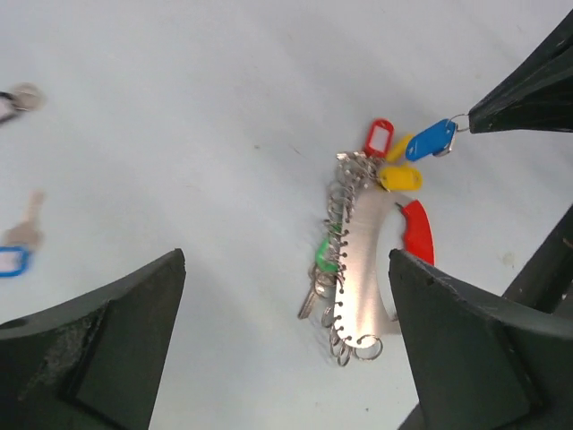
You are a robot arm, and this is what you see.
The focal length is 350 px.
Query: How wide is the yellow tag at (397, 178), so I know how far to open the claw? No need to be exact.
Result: 1 inch.
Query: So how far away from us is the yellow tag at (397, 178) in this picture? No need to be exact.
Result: 13 inches.
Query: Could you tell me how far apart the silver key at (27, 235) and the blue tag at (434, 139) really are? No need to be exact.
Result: 12 inches.
